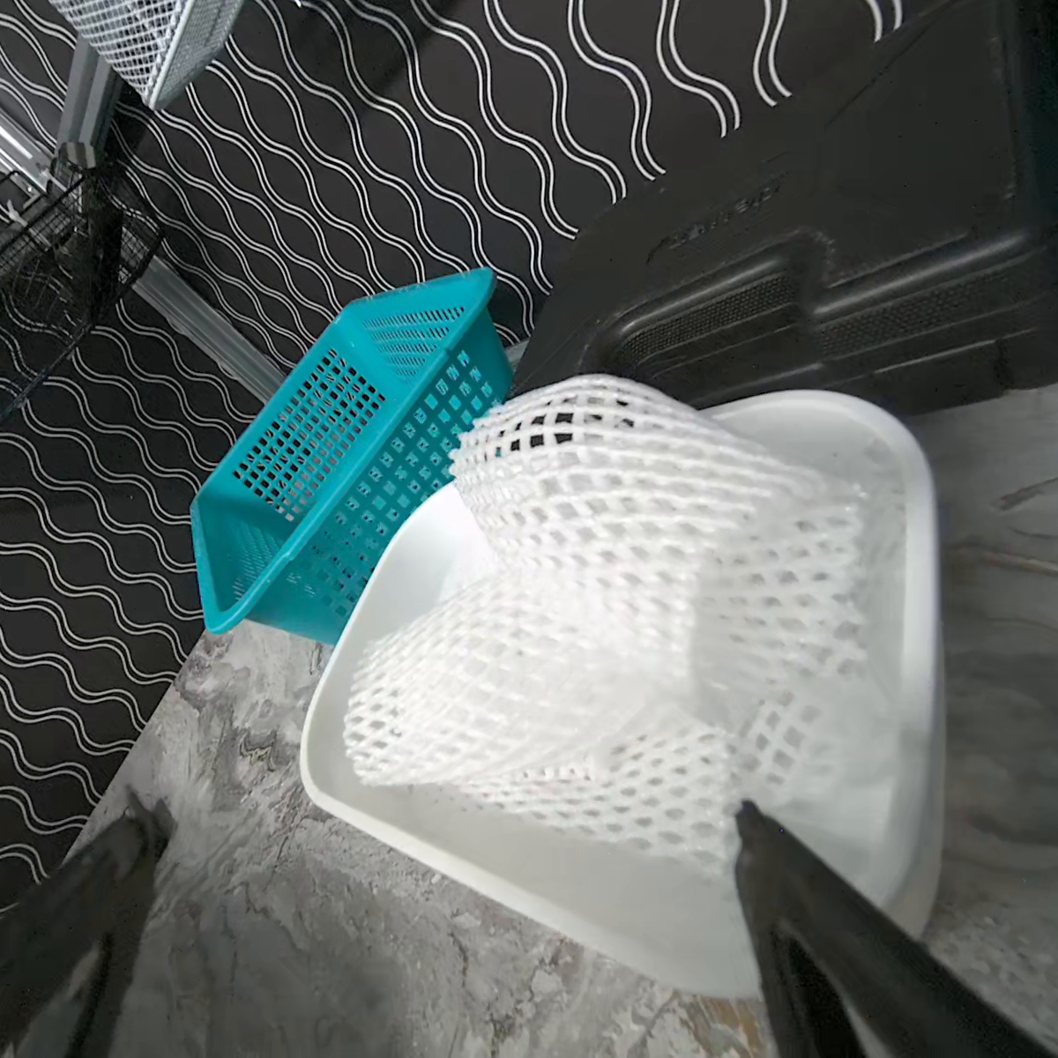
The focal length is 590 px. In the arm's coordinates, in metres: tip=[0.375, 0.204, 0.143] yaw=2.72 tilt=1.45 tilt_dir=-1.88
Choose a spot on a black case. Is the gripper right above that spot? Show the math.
Black case: at (818, 229)
Going straight down, the gripper lands at: (655, 982)
Error right in the picture ≈ 0.136 m
Error up in the picture ≈ 0.201 m
Picture right, in the arm's axes = (cos(yaw), sin(yaw)) = (cos(2.72), sin(2.72)) = (-0.912, 0.409)
Picture up, in the arm's axes = (-sin(yaw), cos(yaw)) = (-0.409, -0.912)
Move = error right × picture right + error up × picture up = 0.136 × (-0.912, 0.409) + 0.201 × (-0.409, -0.912) = (-0.206, -0.128) m
Target = tip + move = (0.375, 0.204) + (-0.206, -0.128) = (0.169, 0.076) m
Length of the move = √((-0.206)² + (-0.128)²) = 0.243 m
Lined up (within 0.02 m)? 0.243 ≥ 0.02, so no
